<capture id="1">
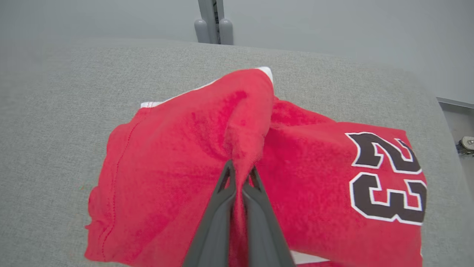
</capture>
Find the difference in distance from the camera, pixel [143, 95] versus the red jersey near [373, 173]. 7.3 centimeters
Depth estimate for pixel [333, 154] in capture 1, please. 16.7 centimeters
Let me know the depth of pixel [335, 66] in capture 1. 28.7 centimeters
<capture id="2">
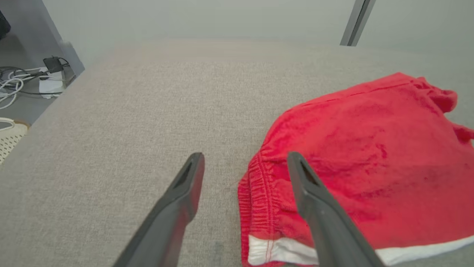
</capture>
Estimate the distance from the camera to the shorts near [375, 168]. 17.7 centimeters
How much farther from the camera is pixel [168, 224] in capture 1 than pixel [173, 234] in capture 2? 5.1 centimeters
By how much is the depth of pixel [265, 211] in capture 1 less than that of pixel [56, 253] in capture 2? 11.6 centimeters
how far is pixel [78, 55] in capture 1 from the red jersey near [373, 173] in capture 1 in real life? 44.8 centimeters
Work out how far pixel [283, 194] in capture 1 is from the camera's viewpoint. 16.4 centimeters
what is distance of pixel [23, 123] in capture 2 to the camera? 63.9 centimeters
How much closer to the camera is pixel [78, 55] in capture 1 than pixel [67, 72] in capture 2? 80.6 centimeters
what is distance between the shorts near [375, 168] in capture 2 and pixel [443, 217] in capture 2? 7.9 centimeters
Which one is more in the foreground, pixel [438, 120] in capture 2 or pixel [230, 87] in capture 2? pixel [438, 120] in capture 2
